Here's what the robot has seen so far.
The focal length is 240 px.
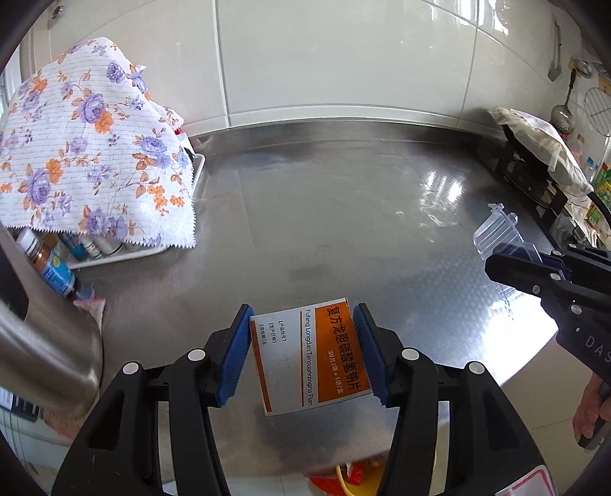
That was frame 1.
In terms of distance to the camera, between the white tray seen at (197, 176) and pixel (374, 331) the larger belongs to the white tray seen at (197, 176).
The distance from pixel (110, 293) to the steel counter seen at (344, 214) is 328 mm.
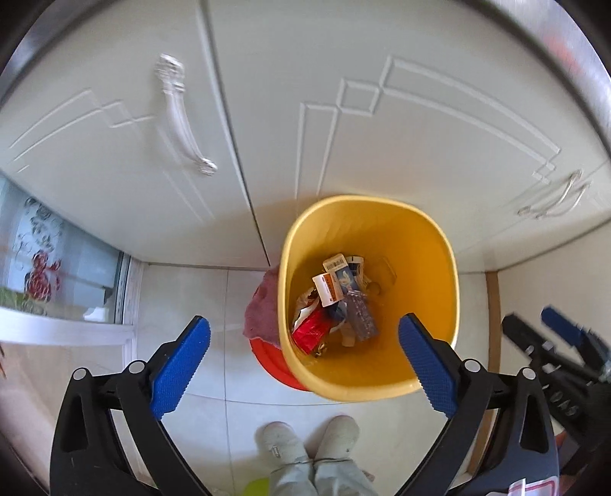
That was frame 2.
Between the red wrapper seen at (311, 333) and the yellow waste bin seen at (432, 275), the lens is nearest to the yellow waste bin.
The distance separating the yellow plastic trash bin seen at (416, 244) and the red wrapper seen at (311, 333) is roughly 189 mm.
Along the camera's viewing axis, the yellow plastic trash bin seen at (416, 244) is 289 mm out.
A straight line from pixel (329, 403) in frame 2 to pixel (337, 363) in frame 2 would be 419 mm long.
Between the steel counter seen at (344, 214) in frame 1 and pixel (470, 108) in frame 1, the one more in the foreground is the steel counter seen at (344, 214) in frame 1.
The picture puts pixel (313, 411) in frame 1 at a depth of 157 mm.
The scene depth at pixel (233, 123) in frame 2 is 154 mm.
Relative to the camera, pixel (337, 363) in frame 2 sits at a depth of 308 mm.
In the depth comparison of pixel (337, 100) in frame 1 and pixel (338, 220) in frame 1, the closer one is pixel (338, 220) in frame 1.
